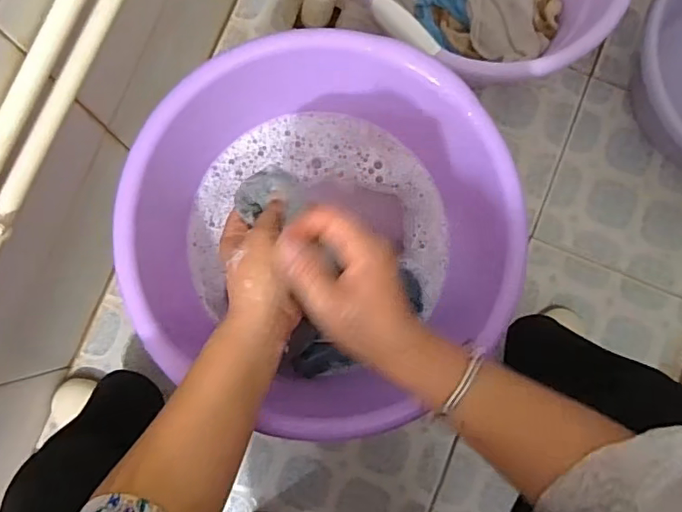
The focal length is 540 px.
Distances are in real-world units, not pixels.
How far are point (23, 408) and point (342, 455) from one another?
0.47 meters

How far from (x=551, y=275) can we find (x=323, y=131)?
1.592ft

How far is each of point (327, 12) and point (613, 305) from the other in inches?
25.69

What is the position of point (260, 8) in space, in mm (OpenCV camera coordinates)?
(-134, -412, 899)

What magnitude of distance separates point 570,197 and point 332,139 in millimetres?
499

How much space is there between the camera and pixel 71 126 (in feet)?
1.87

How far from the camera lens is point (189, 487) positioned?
0.34 metres

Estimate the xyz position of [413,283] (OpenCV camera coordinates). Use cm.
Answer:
(7.9, 3.0, 60.1)

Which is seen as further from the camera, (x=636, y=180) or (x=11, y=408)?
(x=636, y=180)

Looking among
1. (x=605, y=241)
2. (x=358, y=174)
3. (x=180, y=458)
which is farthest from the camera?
(x=605, y=241)

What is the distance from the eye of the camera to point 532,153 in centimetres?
90.7

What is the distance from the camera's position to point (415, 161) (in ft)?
1.99

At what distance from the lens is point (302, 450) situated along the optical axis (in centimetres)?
85.5

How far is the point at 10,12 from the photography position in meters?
0.41

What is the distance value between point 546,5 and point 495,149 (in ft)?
1.71

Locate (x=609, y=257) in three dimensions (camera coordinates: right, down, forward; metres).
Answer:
(0.426, 0.003, 0.889)

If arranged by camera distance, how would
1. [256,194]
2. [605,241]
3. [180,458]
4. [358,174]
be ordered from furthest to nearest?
1. [605,241]
2. [358,174]
3. [256,194]
4. [180,458]

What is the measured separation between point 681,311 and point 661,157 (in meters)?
0.25

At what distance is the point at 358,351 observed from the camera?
35.9 cm

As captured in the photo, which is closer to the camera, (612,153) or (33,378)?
(33,378)

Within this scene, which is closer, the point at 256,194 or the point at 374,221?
the point at 256,194

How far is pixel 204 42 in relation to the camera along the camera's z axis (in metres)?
0.83

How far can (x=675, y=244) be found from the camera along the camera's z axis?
907mm
